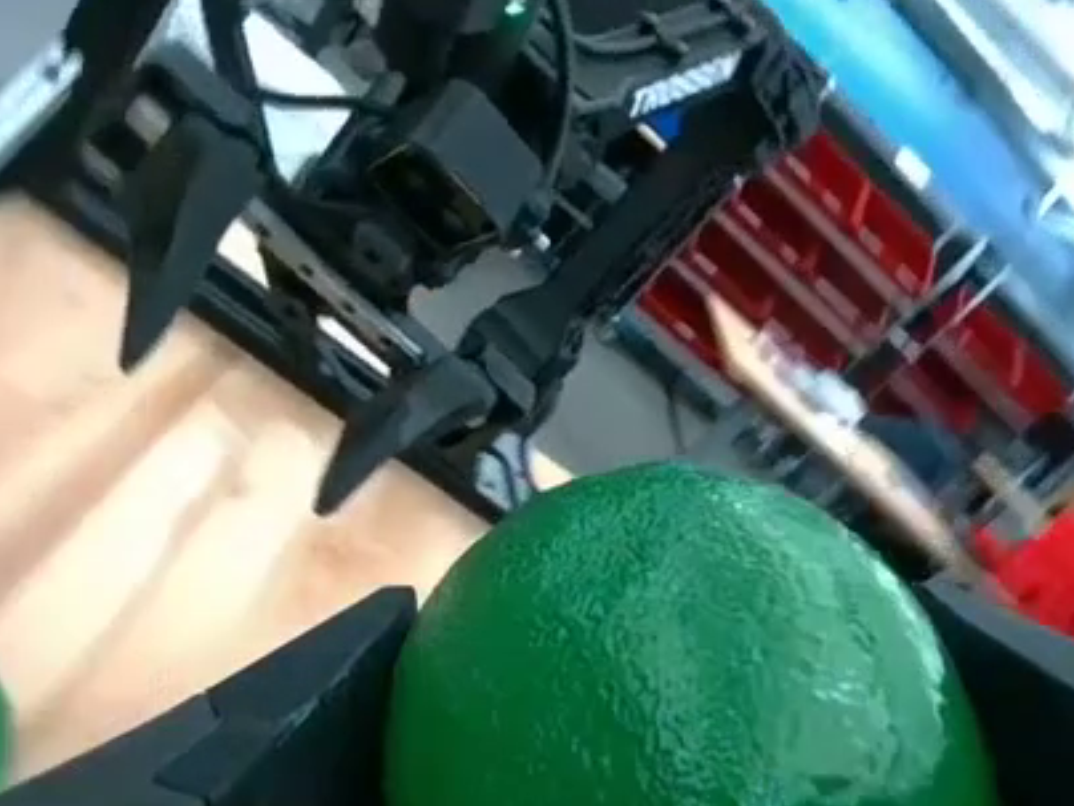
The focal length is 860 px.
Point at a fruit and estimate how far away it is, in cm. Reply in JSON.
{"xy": [687, 756], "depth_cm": 7.0}
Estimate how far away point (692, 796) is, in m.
0.07
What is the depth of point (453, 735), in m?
0.08
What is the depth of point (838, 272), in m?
4.08
